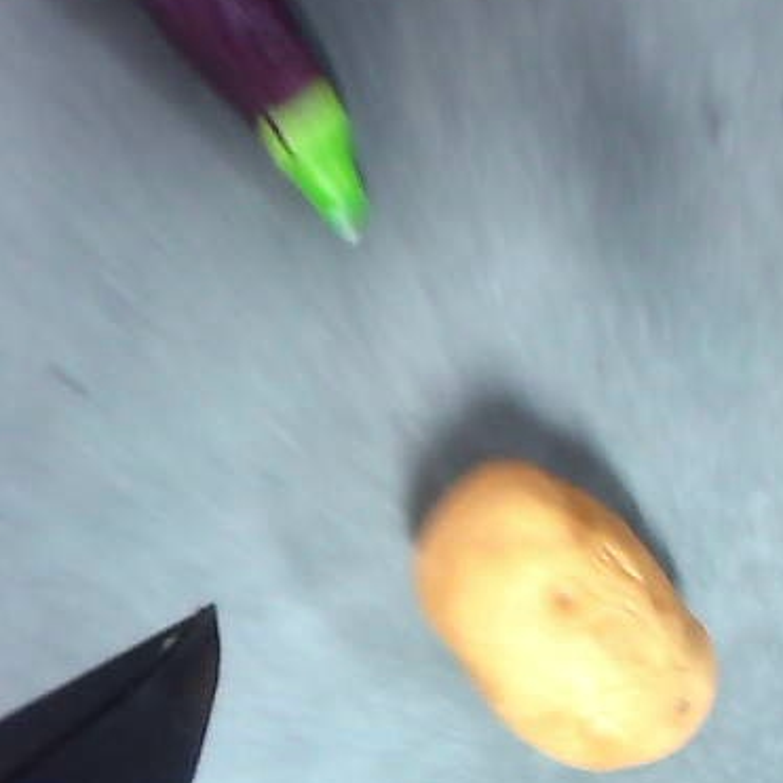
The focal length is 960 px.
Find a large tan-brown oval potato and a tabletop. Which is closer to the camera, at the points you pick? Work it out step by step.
Large tan-brown oval potato: pixel (564, 615), depth ≈ 23.4 cm
Tabletop: pixel (83, 421), depth ≈ 26.1 cm
Depths: 23.4 < 26.1
Answer: large tan-brown oval potato
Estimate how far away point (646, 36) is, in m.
0.278
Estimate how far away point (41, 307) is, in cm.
25.7
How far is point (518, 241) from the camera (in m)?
0.277
